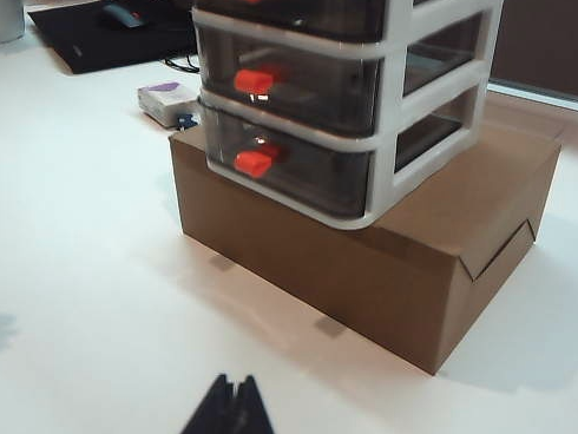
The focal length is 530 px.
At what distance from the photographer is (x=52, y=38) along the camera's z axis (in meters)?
0.853

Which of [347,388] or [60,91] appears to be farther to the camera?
[60,91]

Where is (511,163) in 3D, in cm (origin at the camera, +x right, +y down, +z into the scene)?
(14.9, -3.6, 35.9)

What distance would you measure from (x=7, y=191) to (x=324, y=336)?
34.5cm

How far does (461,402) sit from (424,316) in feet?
0.174

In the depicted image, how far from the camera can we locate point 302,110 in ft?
0.931

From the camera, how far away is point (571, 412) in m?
0.308

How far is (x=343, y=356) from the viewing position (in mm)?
342

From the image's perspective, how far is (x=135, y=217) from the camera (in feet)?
1.547

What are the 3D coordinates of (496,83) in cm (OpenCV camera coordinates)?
(27.3, -17.6, 70.2)

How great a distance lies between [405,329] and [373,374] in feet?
0.110

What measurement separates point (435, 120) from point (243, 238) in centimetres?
16.0

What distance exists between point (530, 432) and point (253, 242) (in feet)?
0.674

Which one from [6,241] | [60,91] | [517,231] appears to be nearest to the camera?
[517,231]

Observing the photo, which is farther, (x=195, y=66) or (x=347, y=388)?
(x=195, y=66)

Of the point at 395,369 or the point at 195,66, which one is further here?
the point at 195,66

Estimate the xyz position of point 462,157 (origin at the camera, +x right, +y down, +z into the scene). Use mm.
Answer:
(119, -41, 368)

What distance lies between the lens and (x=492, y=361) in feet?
1.109

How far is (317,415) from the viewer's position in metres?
0.307

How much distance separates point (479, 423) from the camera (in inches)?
11.93

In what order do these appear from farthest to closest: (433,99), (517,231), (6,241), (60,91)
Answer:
1. (60,91)
2. (6,241)
3. (517,231)
4. (433,99)

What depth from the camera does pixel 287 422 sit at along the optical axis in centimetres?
30.4

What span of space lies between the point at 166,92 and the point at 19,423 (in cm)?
42.2
